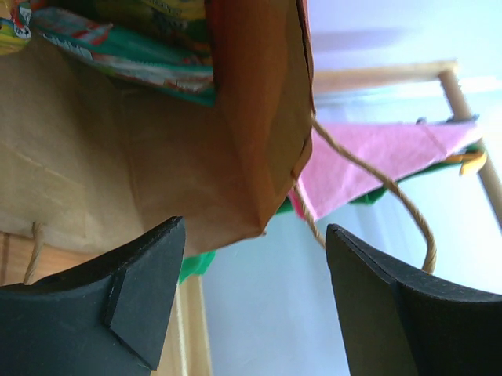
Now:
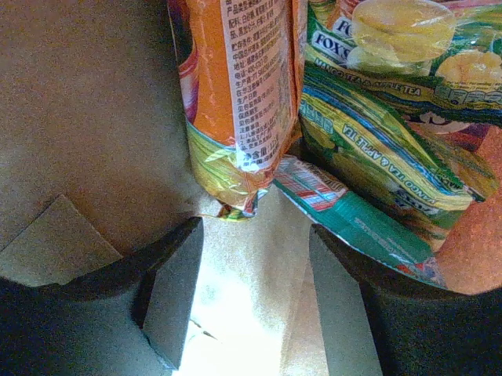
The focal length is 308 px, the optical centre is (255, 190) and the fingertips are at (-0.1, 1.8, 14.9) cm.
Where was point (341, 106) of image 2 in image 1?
out of view
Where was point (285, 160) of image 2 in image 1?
[47, 10]
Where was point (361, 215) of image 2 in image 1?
[133, 38]
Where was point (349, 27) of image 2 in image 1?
out of view
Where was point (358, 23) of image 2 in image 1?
out of view
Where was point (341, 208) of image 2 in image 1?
[115, 37]
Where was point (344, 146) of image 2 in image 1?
out of view
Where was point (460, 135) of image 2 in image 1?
out of view
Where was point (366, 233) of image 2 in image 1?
[141, 50]
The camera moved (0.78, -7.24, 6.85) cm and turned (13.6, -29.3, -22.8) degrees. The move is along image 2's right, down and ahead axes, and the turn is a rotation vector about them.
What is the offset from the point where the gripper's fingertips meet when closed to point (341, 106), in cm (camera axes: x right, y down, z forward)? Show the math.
In image 1: out of view, so can't triangulate
Depth ≈ 19.0 cm
Right of the camera = (x − centre x) × depth ÷ focal length = (341 − 255) × 19.0 ÷ 308 = 5.3 cm
Down from the camera = (y − centre y) × depth ÷ focal length = (106 − 190) × 19.0 ÷ 308 = -5.2 cm
Offset = (right, down, depth) − fingertips = (5.3, -5.2, 19.0) − (-0.1, 1.8, 14.9) = (5.4, -7.0, 4.1) cm
Between the fingers? no
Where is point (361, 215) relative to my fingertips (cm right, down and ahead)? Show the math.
In image 1: (133, 38)
Lens distortion: small
With the camera's turn undone = (133, 38) rotated by (-13.6, 29.3, 22.8) degrees = (344, 121)
Parallax in y = 121 − 215 = -94 px
Pixels from centre = 121 − 190 = -69 px
Depth = (focal length × move down − pixels from centre × move ahead) ÷ parallax = (308 × (-7.24) − (-69) × 6.85) ÷ (-94) = (-2229.92 − (-472.65)) ÷ (-94) = -1757.27 ÷ (-94) = 18.7 cm
Right of the camera = (x − centre x) × depth ÷ focal length = (361 − 255) × 18.7 ÷ 308 = 6.4 cm
Down from the camera = (y − centre y) × depth ÷ focal length = (215 − 190) × 18.7 ÷ 308 = 1.5 cm
Offset = (right, down, depth) − fingertips = (6.4, 1.5, 18.7) − (-0.1, 1.8, 14.9) = (6.5, -0.3, 3.8) cm
Between the fingers? no
